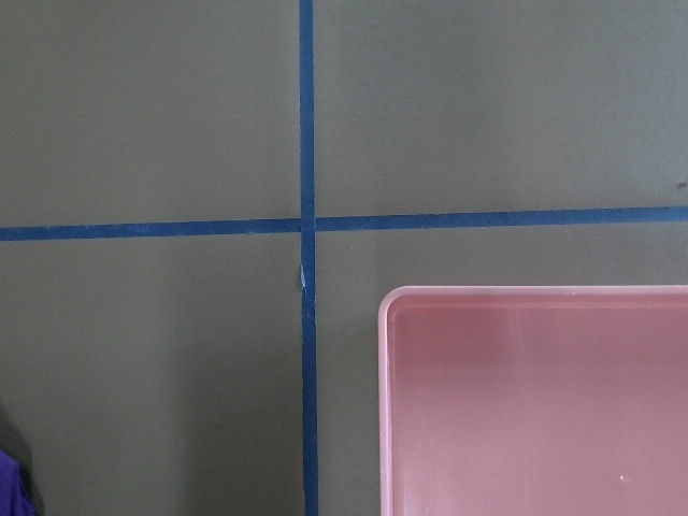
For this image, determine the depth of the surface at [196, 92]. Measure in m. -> It's about 0.369 m away.
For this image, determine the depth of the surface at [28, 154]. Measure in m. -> It's about 0.372 m away.
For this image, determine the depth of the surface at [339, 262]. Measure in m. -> It's about 0.353 m away.
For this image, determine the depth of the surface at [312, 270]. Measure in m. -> It's about 0.354 m away.
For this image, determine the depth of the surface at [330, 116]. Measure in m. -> It's about 0.362 m away.
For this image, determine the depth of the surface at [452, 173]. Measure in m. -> It's about 0.354 m away.
